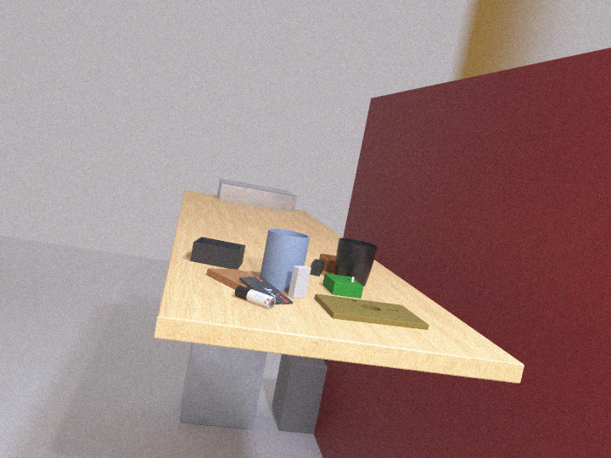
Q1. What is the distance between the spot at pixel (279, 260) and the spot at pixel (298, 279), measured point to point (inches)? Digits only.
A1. 2

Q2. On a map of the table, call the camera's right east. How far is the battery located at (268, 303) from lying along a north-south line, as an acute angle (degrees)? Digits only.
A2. 59

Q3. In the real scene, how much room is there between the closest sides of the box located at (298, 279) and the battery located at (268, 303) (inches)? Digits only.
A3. 3

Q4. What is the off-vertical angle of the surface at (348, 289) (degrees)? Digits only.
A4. 1

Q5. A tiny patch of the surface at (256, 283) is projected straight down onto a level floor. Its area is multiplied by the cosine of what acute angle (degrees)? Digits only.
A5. 10

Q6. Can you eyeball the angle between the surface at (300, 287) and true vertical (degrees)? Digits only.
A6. 0

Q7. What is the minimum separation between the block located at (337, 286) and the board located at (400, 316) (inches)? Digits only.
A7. 2

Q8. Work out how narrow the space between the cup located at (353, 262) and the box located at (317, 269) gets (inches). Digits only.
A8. 1

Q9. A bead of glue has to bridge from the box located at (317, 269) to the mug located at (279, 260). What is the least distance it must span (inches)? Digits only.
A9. 4

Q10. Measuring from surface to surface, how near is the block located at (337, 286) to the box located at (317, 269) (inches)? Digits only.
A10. 3

